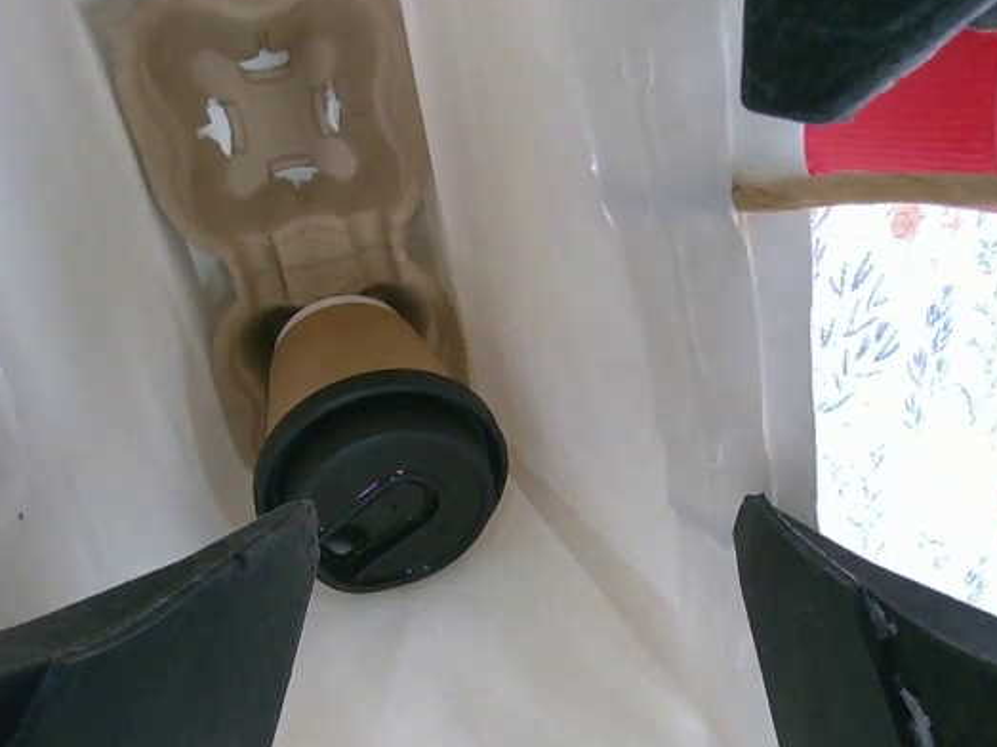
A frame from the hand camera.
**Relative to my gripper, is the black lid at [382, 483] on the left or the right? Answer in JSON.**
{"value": "left"}

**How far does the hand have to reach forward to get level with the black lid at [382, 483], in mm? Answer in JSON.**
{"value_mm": 54}

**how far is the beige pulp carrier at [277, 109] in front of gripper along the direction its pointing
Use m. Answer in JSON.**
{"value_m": 0.203}

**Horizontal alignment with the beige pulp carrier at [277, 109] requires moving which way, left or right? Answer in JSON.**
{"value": "left"}

